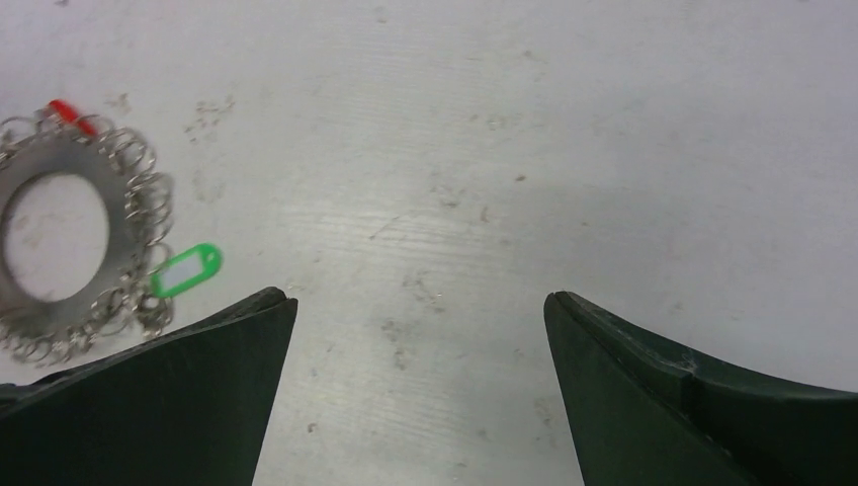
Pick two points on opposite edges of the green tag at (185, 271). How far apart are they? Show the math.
Actual span ≈ 2.3 cm
Edge pixels: (177, 255), (194, 286)
Span in the image = √((194 − 177)² + (286 − 255)²) = 35 px
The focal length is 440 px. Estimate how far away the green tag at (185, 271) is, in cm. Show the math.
Depth = focal length × actual span ÷ span in the image = 440 × 2.3 ÷ 35 = 28.9 cm
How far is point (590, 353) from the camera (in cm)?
10.6
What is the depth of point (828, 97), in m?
0.228
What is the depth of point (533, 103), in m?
0.252
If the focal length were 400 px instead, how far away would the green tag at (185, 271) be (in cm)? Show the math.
Depth = focal length × actual span ÷ span in the image = 400 × 2.3 ÷ 35 = 26.3 cm
